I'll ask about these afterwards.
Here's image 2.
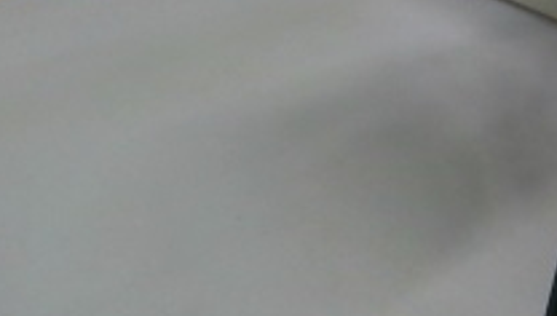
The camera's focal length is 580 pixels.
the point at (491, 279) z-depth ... 22.2 centimeters
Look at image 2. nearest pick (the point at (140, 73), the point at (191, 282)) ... The point at (191, 282)
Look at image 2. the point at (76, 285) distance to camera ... 20.1 centimeters
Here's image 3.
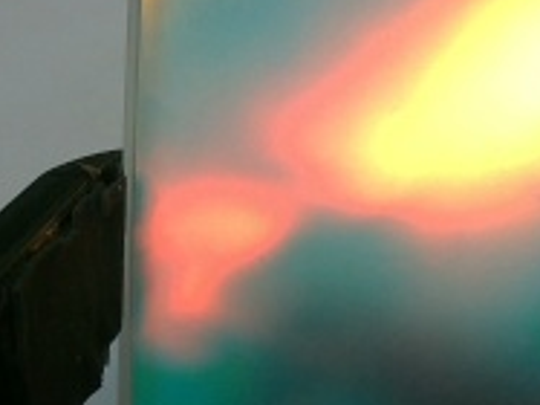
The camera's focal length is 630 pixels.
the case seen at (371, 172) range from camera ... 8.1 centimeters
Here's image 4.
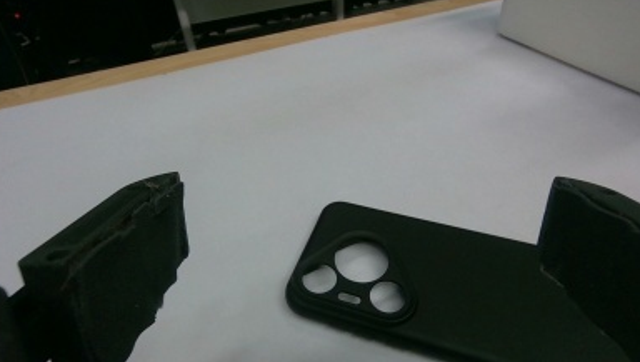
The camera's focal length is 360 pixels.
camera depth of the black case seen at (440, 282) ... 18.1 centimeters
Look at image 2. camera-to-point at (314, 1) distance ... 40.6 centimeters
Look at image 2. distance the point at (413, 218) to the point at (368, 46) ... 14.6 centimeters
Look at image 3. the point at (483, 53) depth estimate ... 8.0 centimeters
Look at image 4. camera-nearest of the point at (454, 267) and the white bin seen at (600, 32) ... The point at (454, 267)
